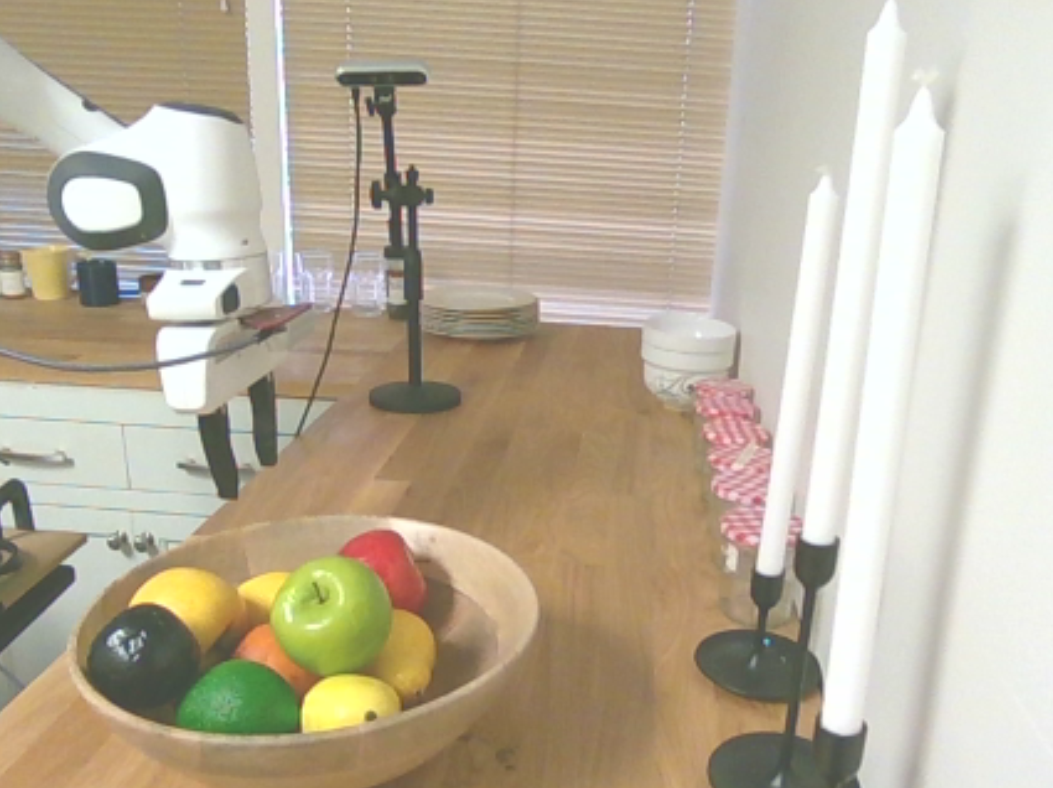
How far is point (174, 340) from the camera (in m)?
0.81
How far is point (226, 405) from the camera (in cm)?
86.9
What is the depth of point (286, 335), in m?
0.98
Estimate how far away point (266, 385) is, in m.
0.95
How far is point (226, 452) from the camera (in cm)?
87.3
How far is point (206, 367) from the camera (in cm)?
80.9
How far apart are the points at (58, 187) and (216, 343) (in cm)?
17.8
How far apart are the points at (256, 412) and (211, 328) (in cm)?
16.6
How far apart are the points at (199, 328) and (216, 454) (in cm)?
12.7
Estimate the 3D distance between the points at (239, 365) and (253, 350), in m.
0.03
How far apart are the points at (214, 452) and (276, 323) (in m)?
0.16
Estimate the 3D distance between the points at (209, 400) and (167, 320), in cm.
7.5
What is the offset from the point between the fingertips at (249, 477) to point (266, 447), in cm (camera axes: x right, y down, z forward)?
0.7, -2.8, 3.2
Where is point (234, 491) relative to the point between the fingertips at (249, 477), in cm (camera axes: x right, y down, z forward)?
0.1, 1.2, -4.7
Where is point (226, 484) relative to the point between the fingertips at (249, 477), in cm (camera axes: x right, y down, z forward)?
-0.4, 0.5, -5.0
